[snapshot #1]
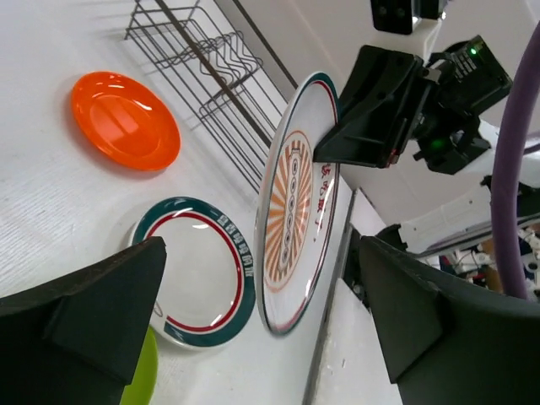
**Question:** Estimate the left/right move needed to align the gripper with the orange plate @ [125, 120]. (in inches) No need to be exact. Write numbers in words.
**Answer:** Left by eight inches.

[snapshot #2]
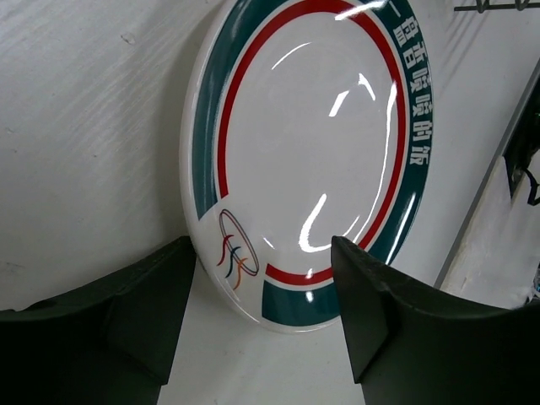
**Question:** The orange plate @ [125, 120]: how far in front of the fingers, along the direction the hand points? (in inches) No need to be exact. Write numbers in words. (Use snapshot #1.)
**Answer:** Twelve inches.

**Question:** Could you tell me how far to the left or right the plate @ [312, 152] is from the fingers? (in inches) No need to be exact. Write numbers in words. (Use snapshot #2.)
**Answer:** Right by one inch.

